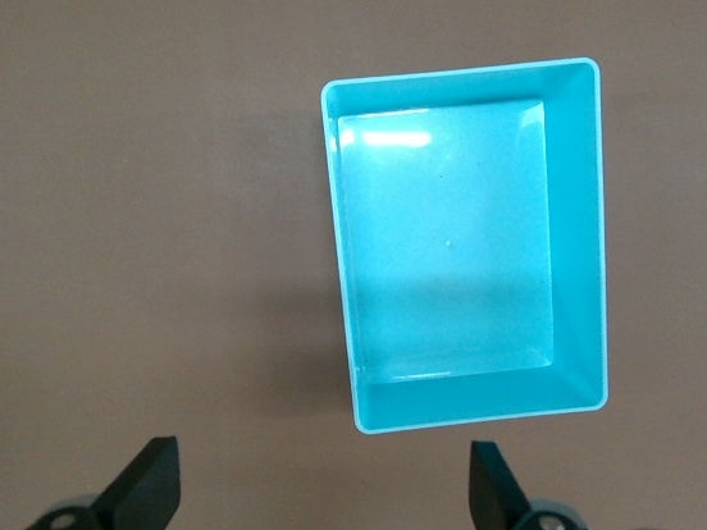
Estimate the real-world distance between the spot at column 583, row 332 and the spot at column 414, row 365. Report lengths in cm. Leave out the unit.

18.0

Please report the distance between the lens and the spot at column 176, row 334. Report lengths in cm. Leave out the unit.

54.9

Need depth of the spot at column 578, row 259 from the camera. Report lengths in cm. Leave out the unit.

48.8

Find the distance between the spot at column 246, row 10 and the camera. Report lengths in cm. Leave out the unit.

51.3

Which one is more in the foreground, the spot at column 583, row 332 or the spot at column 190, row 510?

spot at column 583, row 332

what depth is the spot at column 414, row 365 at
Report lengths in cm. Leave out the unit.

55.4

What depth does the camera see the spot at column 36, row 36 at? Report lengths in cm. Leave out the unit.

51.5

